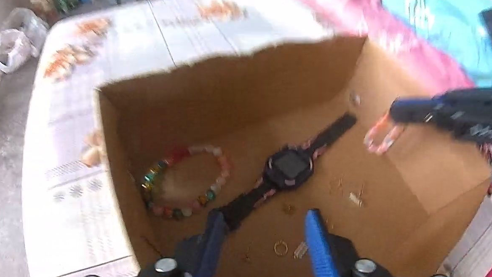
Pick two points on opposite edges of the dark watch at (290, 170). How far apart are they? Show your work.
Physical size ≈ 4.3 cm
Endpoints: (278, 151), (300, 185)
Size in pixels = sqrt((300 - 278)^2 + (185 - 151)^2) = 40 px
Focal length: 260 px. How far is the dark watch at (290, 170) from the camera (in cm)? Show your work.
Depth = focal length * physical size / size in pixels = 260 * 4.3 / 40 = 27.9 cm
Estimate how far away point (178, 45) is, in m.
0.38
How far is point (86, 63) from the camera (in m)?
0.33
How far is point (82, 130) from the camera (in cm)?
26.3
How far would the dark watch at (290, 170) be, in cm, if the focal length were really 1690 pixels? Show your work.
Depth = focal length * physical size / size in pixels = 1690 * 4.3 / 40 = 181.7 cm
